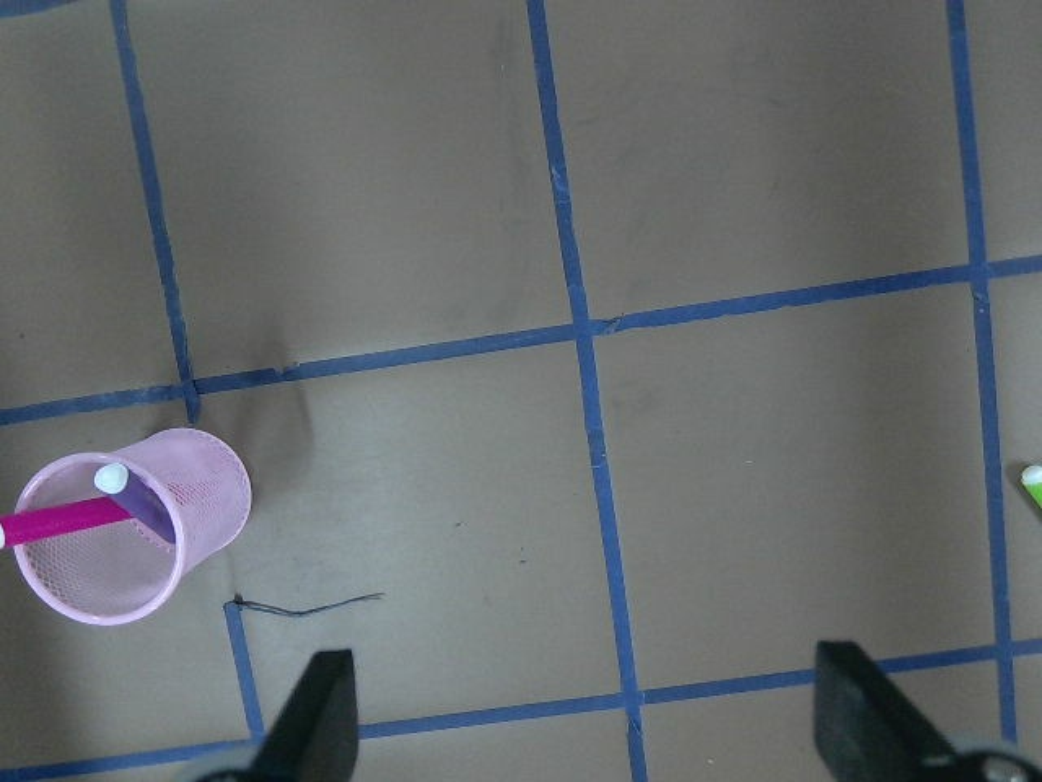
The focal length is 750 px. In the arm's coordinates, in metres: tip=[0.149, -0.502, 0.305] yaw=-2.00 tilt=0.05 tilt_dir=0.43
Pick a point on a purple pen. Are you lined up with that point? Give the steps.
Purple pen: pixel (114, 479)
Spot straight below the gripper: (564, 454)
Offset right in the image ≈ -0.214 m
Offset up in the image ≈ 0.008 m (measured in the arm's xy plane; from this camera angle, the point appears below the landing spot)
Image right, in the arm's axes = (cos(yaw), sin(yaw)) = (cos(-2.00), sin(-2.00)) = (-0.416, -0.909)
Image up, in the arm's axes = (-sin(yaw), cos(yaw)) = (0.909, -0.416)
Move = offset right × image right + offset up × image up = -0.214 × (-0.416, -0.909) + 0.008 × (0.909, -0.416) = (0.096, 0.191) m
New position = tip + move = (0.149, -0.502) + (0.096, 0.191) = (0.245, -0.311) m
Distance to move = √(0.096² + 0.191²) = 0.214 m
Lined up (within 0.02 m)? 0.214 ≥ 0.02, so no
